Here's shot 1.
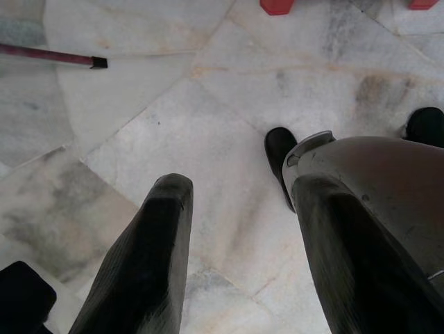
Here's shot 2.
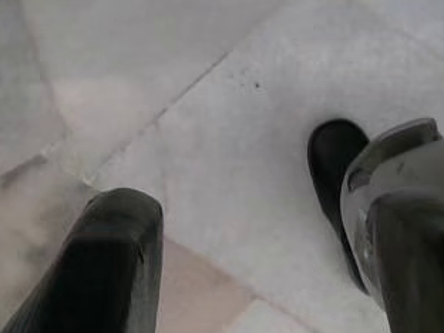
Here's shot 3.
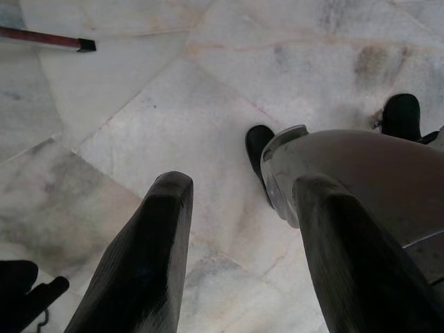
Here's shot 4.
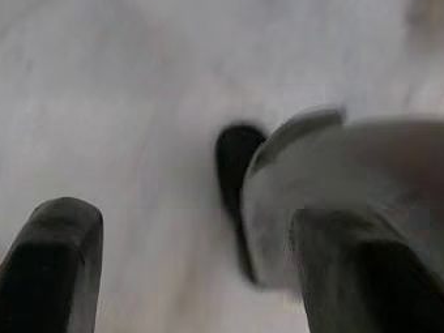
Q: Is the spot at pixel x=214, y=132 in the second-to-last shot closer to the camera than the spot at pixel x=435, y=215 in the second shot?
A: no
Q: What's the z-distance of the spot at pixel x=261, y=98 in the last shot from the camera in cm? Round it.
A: approx. 63 cm
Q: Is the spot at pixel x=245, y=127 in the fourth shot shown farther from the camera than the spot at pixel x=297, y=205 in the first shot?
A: yes
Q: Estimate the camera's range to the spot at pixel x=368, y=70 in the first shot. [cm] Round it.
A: approx. 59 cm
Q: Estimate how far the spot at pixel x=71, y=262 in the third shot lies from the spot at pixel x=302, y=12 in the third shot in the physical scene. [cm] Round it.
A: approx. 78 cm
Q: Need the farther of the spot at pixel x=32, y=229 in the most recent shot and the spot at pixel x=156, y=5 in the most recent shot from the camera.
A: the spot at pixel x=156, y=5 in the most recent shot
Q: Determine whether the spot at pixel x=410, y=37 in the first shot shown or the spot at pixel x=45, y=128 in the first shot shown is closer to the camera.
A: the spot at pixel x=410, y=37 in the first shot shown
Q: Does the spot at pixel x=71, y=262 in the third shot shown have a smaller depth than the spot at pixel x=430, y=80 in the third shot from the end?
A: no
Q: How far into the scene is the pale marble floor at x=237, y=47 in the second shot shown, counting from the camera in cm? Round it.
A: approx. 61 cm
